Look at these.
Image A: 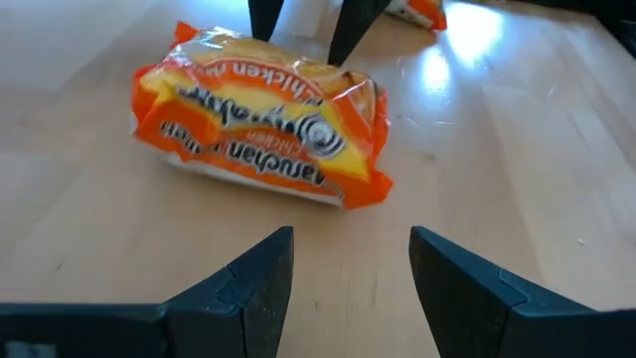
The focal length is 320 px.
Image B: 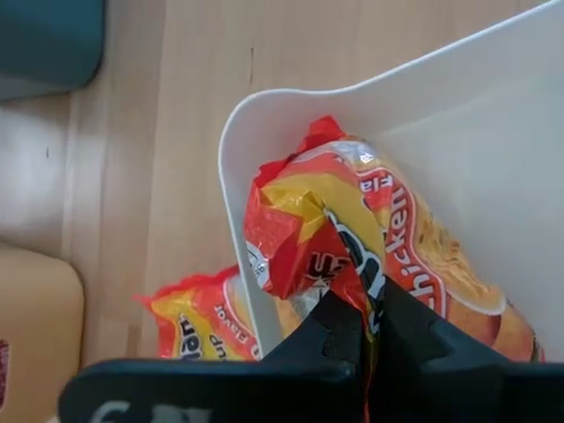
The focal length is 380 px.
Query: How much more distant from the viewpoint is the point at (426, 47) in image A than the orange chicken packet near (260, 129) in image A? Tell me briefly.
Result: Close to 156 millimeters.
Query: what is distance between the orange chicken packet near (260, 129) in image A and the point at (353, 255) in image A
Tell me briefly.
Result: Looks like 73 millimeters.
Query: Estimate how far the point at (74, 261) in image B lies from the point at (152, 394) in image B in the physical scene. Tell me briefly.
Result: About 309 millimeters apart.
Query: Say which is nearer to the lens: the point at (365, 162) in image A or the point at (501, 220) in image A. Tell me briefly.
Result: The point at (365, 162) in image A is the nearer one.
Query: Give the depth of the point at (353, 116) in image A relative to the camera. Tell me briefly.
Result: I'd say 156 millimeters.
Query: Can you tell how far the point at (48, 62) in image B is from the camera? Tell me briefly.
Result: About 269 millimeters.
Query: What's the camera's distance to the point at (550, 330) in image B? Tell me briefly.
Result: The point at (550, 330) in image B sits about 152 millimeters away.
